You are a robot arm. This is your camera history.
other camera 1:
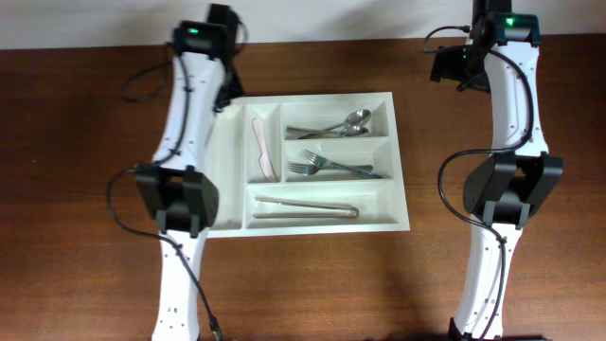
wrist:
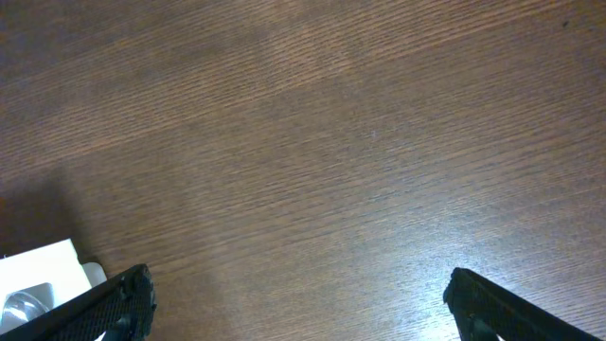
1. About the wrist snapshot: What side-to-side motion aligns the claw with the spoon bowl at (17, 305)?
Left 18.7 centimeters.
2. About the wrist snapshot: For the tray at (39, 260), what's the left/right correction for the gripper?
Left 14.5 centimeters.
